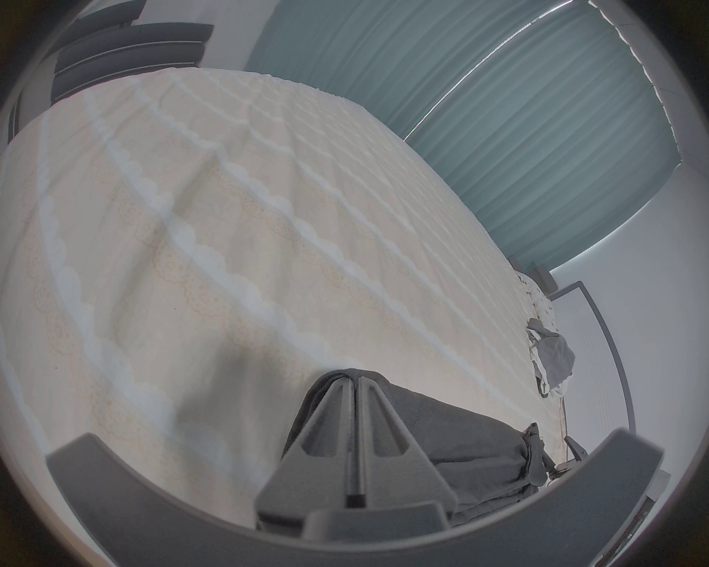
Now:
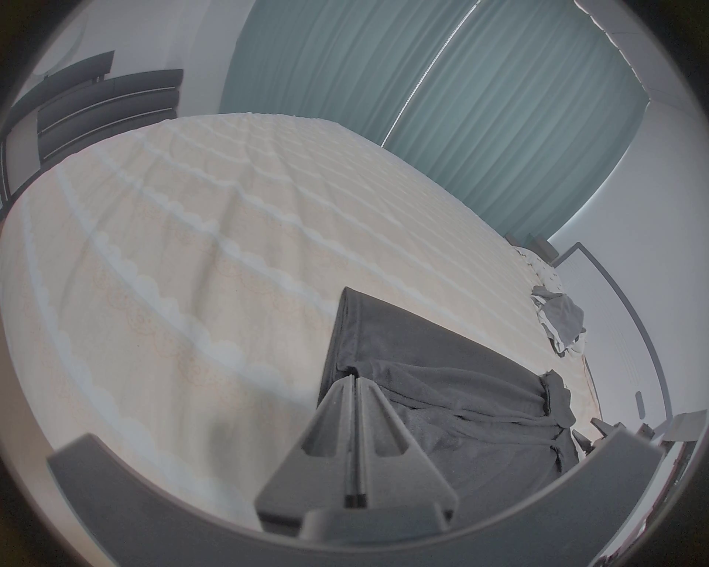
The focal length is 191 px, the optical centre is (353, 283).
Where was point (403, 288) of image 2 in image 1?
[407, 318]
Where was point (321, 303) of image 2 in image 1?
[296, 339]
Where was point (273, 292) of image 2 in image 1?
[228, 315]
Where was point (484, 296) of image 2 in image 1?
[487, 329]
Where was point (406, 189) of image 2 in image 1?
[424, 191]
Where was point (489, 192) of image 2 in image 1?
[502, 211]
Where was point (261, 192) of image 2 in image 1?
[249, 161]
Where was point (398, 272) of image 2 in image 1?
[404, 296]
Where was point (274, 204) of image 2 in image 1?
[262, 180]
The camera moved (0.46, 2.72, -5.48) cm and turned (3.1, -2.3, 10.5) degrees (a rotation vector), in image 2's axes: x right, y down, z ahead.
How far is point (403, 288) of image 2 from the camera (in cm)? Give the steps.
Same point in image 1: (407, 318)
Lens distortion: small
Without the rotation = (407, 318) rotated by (-3.1, 2.3, -10.5) degrees = (423, 318)
Shift in y = 318 - 288 = 30 px
Pixels from centre = 318 - 283 = 35 px
Depth = (focal length × move down - pixels from centre × move ahead) / shift = (191 × 2.72 - 35 × (-5.48)) / 30 = (519.52 - (-191.8)) / 30 = 711.32 / 30 = 23.7 cm
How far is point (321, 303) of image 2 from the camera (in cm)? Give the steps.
Same point in image 1: (296, 339)
Lens distortion: small
Without the rotation = (296, 339) rotated by (-3.1, 2.3, -10.5) degrees = (315, 359)
Shift in y = 359 - 303 = 56 px
Pixels from centre = 359 - 283 = 76 px
Depth = (focal length × move down - pixels from centre × move ahead) / shift = (191 × 2.72 - 76 × (-5.48)) / 56 = (519.52 - (-416.48)) / 56 = 936 / 56 = 16.7 cm
